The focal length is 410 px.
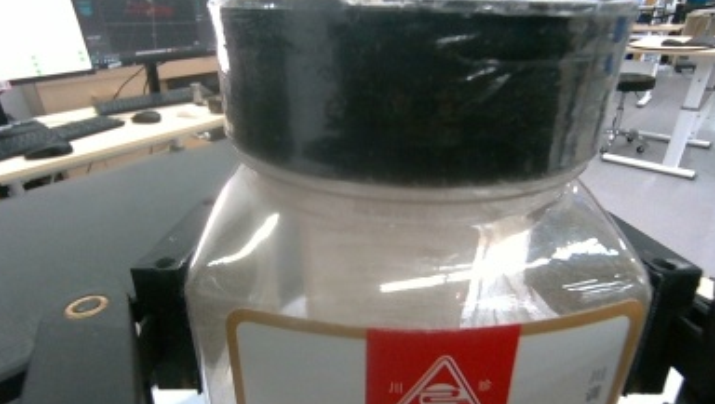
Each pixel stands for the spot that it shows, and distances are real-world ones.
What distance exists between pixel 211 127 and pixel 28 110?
1.194m

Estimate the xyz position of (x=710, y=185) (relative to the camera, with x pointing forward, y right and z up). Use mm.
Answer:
(2332, 2029, 96)

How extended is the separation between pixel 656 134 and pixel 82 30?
3.613 meters

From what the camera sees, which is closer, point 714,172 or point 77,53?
point 77,53

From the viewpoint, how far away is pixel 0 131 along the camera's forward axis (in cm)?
122.4

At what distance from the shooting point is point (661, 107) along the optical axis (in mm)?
3783

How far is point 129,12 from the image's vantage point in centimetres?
141.5

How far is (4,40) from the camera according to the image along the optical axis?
1.176m

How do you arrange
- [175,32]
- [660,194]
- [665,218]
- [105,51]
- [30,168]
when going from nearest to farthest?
1. [30,168]
2. [105,51]
3. [175,32]
4. [665,218]
5. [660,194]

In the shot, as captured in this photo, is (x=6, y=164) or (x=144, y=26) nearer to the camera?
(x=6, y=164)

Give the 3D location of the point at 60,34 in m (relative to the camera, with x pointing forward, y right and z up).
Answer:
(1.267, -0.949, 0.535)

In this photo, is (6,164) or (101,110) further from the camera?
(101,110)

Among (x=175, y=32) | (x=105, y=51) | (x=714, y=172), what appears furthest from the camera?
(x=714, y=172)

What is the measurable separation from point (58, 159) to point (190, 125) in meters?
0.376

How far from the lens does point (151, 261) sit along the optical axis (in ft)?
0.235

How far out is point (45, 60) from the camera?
125.6 centimetres

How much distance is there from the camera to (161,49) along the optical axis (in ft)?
4.989

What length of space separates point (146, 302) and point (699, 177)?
10.294 ft

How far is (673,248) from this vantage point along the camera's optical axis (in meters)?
1.778

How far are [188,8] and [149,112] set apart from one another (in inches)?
18.91

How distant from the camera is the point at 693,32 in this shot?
2860mm

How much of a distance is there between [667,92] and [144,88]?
497.9 cm

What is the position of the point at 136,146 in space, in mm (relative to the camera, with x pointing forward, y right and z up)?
(1183, -654, 165)
